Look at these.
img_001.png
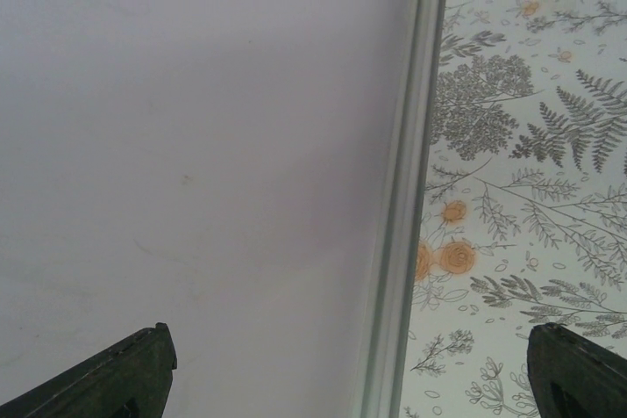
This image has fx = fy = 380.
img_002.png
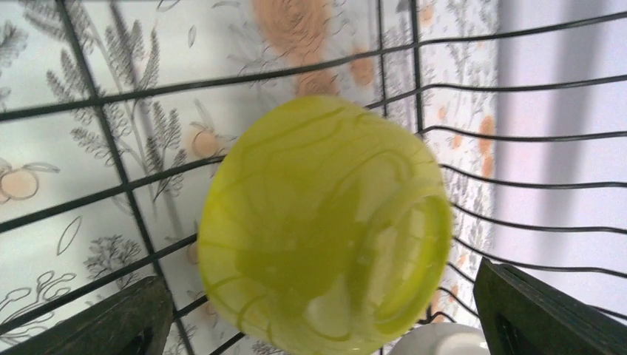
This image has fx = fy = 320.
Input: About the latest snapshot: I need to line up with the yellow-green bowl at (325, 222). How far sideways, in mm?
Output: right: 1
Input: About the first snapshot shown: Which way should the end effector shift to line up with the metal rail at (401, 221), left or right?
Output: right
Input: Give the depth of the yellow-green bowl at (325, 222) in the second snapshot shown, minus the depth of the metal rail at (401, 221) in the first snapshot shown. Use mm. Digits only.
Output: -275
